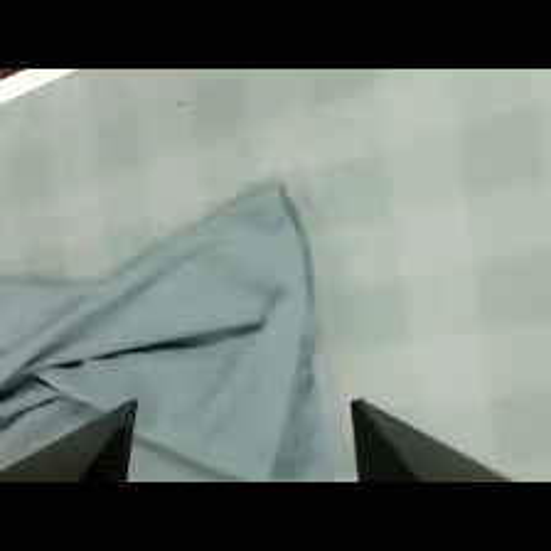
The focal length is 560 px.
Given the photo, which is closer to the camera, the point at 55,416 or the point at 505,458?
the point at 505,458

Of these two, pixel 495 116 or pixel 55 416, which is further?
pixel 55 416

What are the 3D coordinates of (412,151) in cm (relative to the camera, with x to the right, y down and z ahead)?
(10.6, -9.5, 34.7)

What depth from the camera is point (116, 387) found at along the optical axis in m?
0.429

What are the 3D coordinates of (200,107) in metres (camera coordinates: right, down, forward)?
(-0.028, -0.142, 0.401)

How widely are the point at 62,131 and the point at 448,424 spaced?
0.354m

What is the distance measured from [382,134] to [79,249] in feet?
0.784

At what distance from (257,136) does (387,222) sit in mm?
107

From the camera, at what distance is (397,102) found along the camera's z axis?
0.350 metres

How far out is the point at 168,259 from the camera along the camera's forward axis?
0.409 meters

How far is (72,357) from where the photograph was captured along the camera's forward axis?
0.441m

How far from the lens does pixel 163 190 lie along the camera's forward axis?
41.1 centimetres

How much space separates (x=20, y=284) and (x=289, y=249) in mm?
227

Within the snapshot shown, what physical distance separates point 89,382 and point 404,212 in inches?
10.38

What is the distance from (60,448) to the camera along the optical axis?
0.150m

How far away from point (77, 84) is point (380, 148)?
0.242 metres

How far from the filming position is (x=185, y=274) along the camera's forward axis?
40.7cm

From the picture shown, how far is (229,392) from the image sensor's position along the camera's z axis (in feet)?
1.299

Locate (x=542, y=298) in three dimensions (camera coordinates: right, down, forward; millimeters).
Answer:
(173, -4, 322)

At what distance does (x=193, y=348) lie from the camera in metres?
0.409
